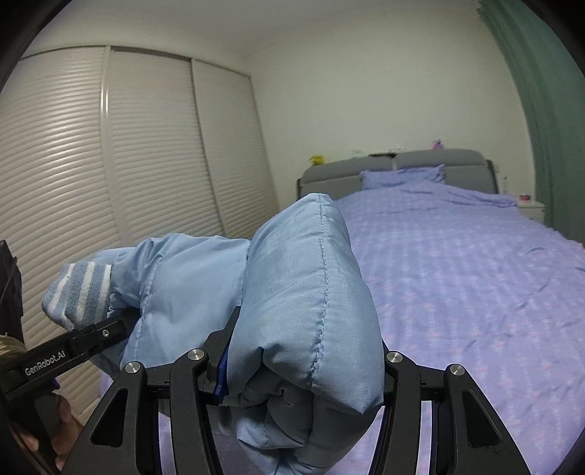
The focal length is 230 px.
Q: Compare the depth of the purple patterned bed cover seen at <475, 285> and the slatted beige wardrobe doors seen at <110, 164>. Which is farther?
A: slatted beige wardrobe doors
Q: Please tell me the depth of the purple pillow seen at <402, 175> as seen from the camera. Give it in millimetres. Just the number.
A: 1483
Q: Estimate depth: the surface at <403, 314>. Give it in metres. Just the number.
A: 0.402
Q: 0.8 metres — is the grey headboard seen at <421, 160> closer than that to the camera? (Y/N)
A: N
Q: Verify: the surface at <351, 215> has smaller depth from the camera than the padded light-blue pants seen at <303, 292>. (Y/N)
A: N
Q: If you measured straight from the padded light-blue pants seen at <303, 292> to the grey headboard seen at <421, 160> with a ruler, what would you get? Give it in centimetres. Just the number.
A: 184.7
